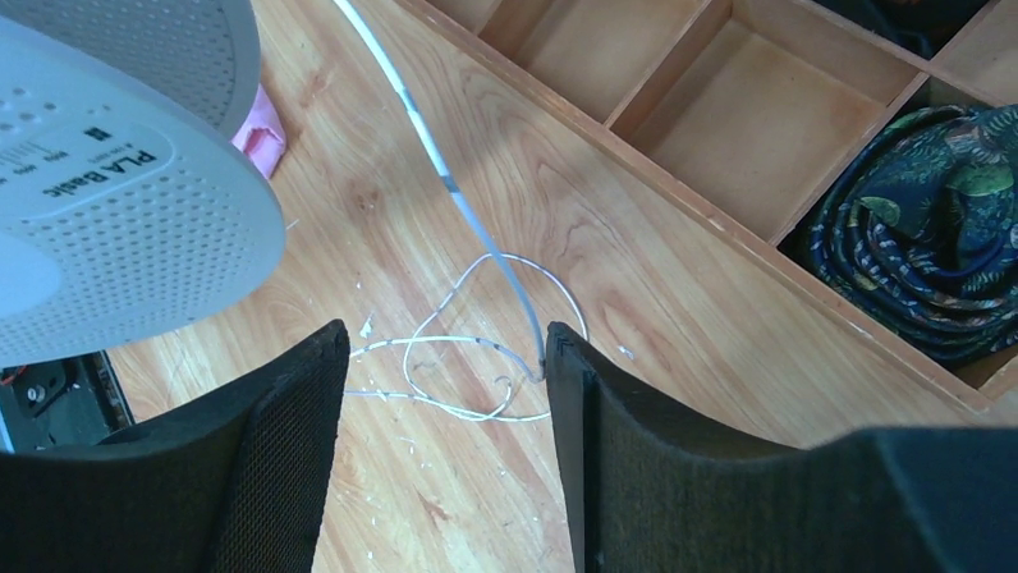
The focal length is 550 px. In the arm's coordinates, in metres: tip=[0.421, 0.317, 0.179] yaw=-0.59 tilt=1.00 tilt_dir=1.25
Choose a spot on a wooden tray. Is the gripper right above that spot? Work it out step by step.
Wooden tray: at (733, 90)
Going straight down, the gripper lands at: (575, 322)
Offset right in the image: about 0.081 m
Offset up in the image: about 0.113 m
Image right, in the arm's axes = (cos(yaw), sin(yaw)) = (cos(-0.59), sin(-0.59)) = (0.831, -0.556)
Image up, in the arm's axes = (-sin(yaw), cos(yaw)) = (0.556, 0.831)
Move = offset right * image right + offset up * image up = 0.081 * (0.831, -0.556) + 0.113 * (0.556, 0.831) = (0.130, 0.049) m
Goal = tip + move = (0.421, 0.317) + (0.130, 0.049) = (0.551, 0.366) m
Length of the move = sqrt(0.130^2 + 0.049^2) = 0.139 m
Lined up (within 0.02 m)? 0.139 >= 0.02, so no
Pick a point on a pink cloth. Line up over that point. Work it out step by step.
Pink cloth: at (258, 138)
Going straight down, the gripper lands at: (575, 322)
Offset right in the image: about -0.212 m
Offset up in the image: about 0.121 m
Image right, in the arm's axes = (cos(yaw), sin(yaw)) = (cos(-0.59), sin(-0.59)) = (0.831, -0.556)
Image up, in the arm's axes = (-sin(yaw), cos(yaw)) = (0.556, 0.831)
Move = offset right * image right + offset up * image up = -0.212 * (0.831, -0.556) + 0.121 * (0.556, 0.831) = (-0.109, 0.218) m
Goal = tip + move = (0.421, 0.317) + (-0.109, 0.218) = (0.312, 0.535) m
Length of the move = sqrt((-0.109)^2 + 0.218^2) = 0.244 m
Lined up to begin with (within 0.02 m)? 0.244 >= 0.02, so no
